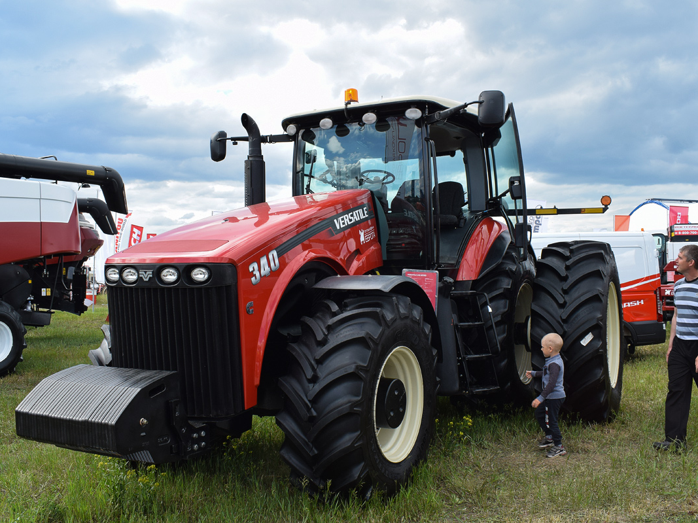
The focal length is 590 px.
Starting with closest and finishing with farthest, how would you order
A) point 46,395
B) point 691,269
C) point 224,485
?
1. point 46,395
2. point 224,485
3. point 691,269

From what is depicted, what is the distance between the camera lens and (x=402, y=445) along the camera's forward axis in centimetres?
360

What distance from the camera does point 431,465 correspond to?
3846mm

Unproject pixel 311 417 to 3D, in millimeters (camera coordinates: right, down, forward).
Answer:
(-193, 790, 3005)

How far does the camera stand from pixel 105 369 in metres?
3.11

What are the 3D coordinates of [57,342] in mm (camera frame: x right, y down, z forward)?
(-5650, 1576, 11391)

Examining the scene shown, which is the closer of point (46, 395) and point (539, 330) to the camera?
point (46, 395)

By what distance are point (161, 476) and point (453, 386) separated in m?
2.01

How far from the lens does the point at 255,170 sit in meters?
4.77

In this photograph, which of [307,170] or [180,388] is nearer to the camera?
[180,388]

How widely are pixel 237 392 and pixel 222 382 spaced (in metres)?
0.09

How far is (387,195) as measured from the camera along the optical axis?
15.2ft

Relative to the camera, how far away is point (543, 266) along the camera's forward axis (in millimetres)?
5227

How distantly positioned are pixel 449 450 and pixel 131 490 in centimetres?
219

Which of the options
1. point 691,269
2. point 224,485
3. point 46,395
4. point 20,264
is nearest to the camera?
point 46,395

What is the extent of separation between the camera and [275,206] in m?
4.10

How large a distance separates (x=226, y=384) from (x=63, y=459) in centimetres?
198

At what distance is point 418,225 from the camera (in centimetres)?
457

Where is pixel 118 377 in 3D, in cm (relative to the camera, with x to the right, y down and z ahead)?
(-116, 58, 297)

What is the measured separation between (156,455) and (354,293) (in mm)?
1397

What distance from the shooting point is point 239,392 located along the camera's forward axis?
3.03 m

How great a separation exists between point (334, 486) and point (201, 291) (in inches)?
48.1
